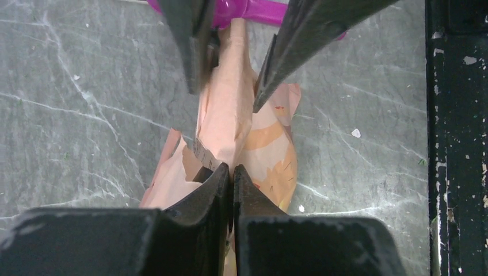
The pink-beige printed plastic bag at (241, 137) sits 21 mm from the gripper's fingertips.
